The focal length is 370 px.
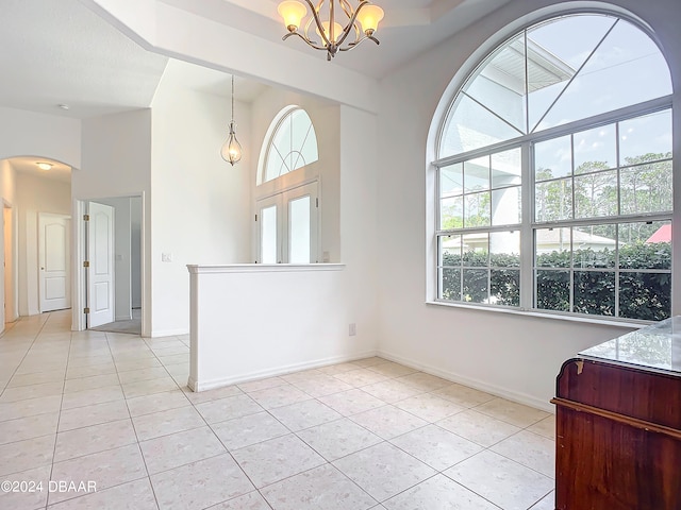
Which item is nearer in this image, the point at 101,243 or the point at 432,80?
the point at 432,80

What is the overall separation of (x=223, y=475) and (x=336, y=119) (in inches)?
133

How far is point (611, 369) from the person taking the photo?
104cm

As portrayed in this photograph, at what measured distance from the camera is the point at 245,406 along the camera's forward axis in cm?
275

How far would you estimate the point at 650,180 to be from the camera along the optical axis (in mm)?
2252

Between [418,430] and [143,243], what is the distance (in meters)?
4.47

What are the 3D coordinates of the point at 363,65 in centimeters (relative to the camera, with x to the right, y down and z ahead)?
(24, -197, 381)

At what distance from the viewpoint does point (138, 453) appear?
2.09 meters

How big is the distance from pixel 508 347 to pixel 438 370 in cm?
76

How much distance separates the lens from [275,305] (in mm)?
3445

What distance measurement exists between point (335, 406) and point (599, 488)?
6.31ft

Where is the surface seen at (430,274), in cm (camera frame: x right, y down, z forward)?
(87, 19, 355)

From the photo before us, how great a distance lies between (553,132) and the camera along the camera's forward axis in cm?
269

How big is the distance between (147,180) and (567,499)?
550 cm

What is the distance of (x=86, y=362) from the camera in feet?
12.6

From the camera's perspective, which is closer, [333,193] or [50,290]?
[333,193]

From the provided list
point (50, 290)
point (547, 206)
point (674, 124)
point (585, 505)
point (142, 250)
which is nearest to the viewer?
point (585, 505)

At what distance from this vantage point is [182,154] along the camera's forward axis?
545 cm

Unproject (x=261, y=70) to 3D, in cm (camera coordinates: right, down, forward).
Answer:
(-72, -167, 333)

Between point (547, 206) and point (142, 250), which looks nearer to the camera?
point (547, 206)

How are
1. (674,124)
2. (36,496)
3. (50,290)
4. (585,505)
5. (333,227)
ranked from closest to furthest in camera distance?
(585,505), (36,496), (674,124), (333,227), (50,290)

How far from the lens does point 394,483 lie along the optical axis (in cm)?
182

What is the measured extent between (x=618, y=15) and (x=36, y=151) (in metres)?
6.59
